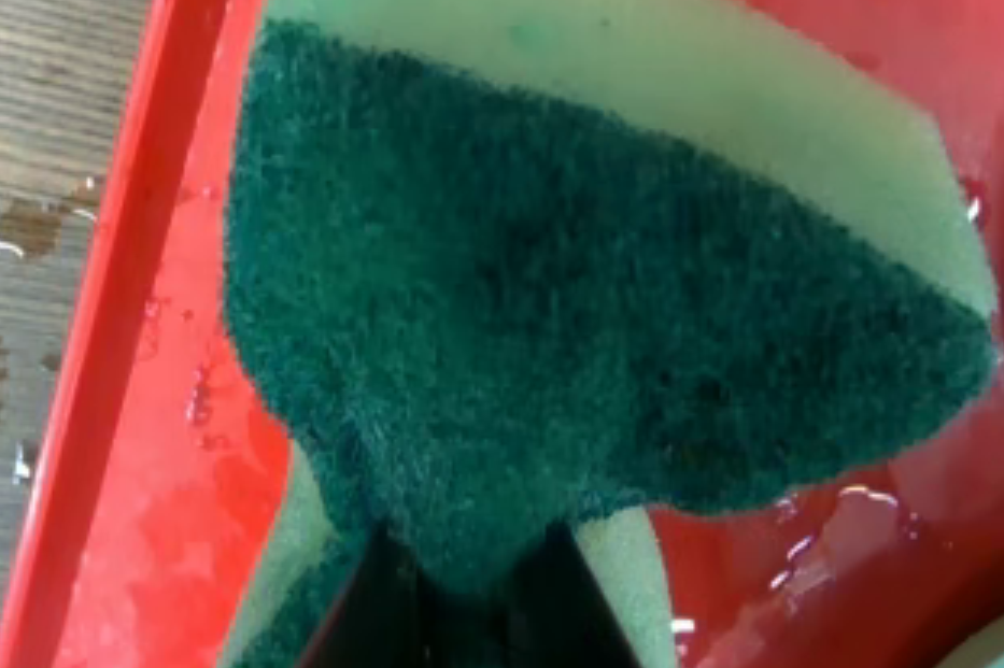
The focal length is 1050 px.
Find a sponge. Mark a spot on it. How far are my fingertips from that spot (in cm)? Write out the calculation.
Where the fingertips would meet: at (466, 567), depth ~ 9.5 cm
Sponge: at (608, 272), depth ~ 7.8 cm
Forward = object depth - fingertip depth = 7.8 - 9.5 = -1.7 cm
Right of the fingertips ~ 1.1 cm
Down from the fingertips ~ -2.8 cm
Total distance = sqrt(forward**2 + right**2 + down**2) = sqrt((-1.7)**2 + 1.1**2 + (-2.8)**2) = 3.5 cm
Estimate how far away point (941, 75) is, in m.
0.247
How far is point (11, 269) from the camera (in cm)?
22.7
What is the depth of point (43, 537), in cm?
23.1
